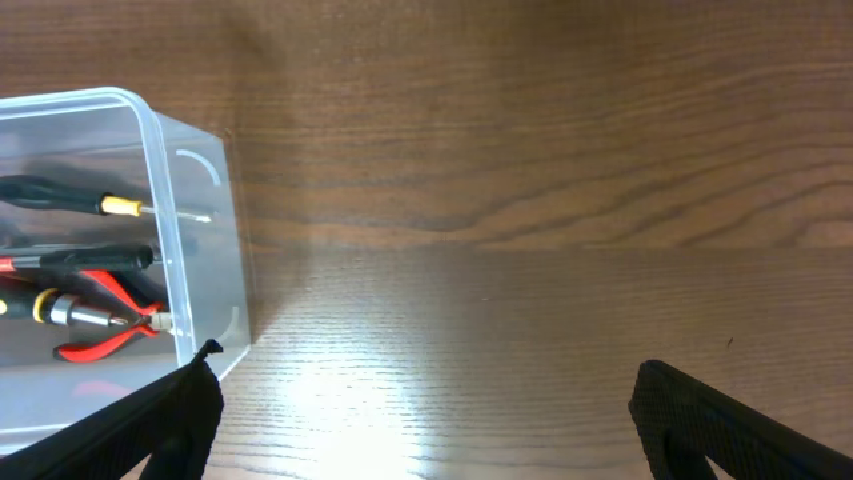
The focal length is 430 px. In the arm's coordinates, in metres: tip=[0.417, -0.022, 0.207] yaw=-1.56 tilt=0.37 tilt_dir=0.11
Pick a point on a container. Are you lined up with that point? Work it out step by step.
Container: at (84, 138)
Where the gripper would land: (435, 269)
Offset right in the image ≈ -0.257 m
Offset up in the image ≈ 0.093 m
Image right, in the arm's axes = (cos(yaw), sin(yaw)) = (cos(-1.56), sin(-1.56)) = (0.011, -1.000)
Image up, in the arm's axes = (-sin(yaw), cos(yaw)) = (1.000, 0.011)
Move = offset right × image right + offset up × image up = -0.257 × (0.011, -1.000) + 0.093 × (1.000, 0.011) = (0.090, 0.258) m
Target = tip + move = (0.417, -0.022) + (0.090, 0.258) = (0.507, 0.236) m
Length of the move = √(0.090² + 0.258²) = 0.273 m
Lined up (within 0.02 m)? 0.273 ≥ 0.02, so no
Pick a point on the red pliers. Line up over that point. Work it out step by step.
Red pliers: at (155, 320)
Where the gripper would land: (435, 269)
Offset right in the image ≈ -0.205 m
Offset up in the image ≈ -0.041 m
Image right, in the arm's axes = (cos(yaw), sin(yaw)) = (cos(-1.56), sin(-1.56)) = (0.011, -1.000)
Image up, in the arm's axes = (-sin(yaw), cos(yaw)) = (1.000, 0.011)
Move = offset right × image right + offset up × image up = -0.205 × (0.011, -1.000) + (-0.041) × (1.000, 0.011) = (-0.043, 0.205) m
Target = tip + move = (0.417, -0.022) + (-0.043, 0.205) = (0.374, 0.183) m
Length of the move = √((-0.043)² + 0.205²) = 0.209 m
Lined up already (within 0.02 m)? 0.209 ≥ 0.02, so no
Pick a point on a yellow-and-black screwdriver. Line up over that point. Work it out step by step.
Yellow-and-black screwdriver: at (31, 192)
Where the gripper would land: (435, 269)
Offset right in the image ≈ -0.292 m
Offset up in the image ≈ 0.052 m
Image right, in the arm's axes = (cos(yaw), sin(yaw)) = (cos(-1.56), sin(-1.56)) = (0.011, -1.000)
Image up, in the arm's axes = (-sin(yaw), cos(yaw)) = (1.000, 0.011)
Move = offset right × image right + offset up × image up = -0.292 × (0.011, -1.000) + 0.052 × (1.000, 0.011) = (0.049, 0.293) m
Target = tip + move = (0.417, -0.022) + (0.049, 0.293) = (0.466, 0.271) m
Length of the move = √(0.049² + 0.293²) = 0.297 m
Lined up already (within 0.02 m)? 0.297 ≥ 0.02, so no
